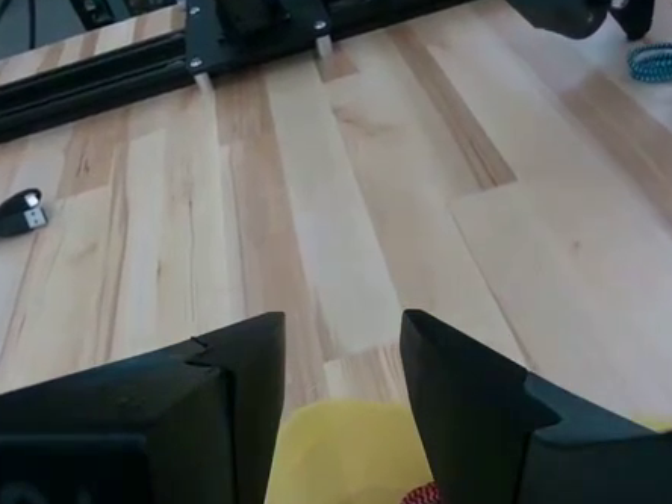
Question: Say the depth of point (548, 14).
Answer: 257 mm

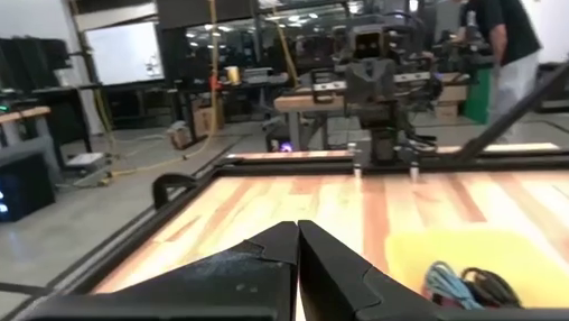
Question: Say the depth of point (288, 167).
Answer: 803 mm

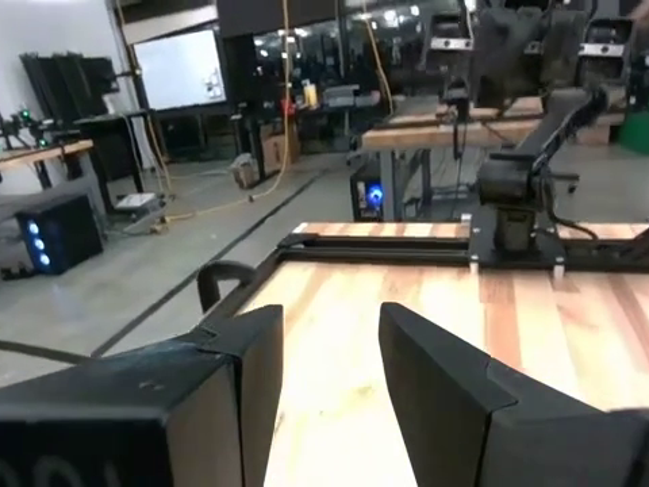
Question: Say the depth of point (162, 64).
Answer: 4966 mm

